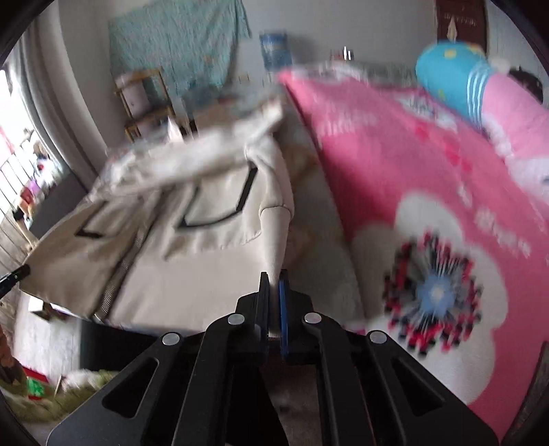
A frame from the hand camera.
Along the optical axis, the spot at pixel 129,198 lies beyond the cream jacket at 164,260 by 11.6 centimeters.
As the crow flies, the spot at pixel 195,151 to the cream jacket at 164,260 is 27.1 centimeters.
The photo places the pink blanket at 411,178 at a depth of 24.8 centimeters.
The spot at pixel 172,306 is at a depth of 19.4 centimeters.
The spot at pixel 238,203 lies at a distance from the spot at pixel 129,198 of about 25.7 centimeters.
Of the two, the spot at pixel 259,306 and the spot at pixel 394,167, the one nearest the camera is the spot at pixel 259,306.
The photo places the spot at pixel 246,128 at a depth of 42.7 centimeters.
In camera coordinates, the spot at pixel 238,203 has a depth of 29.3 centimeters.
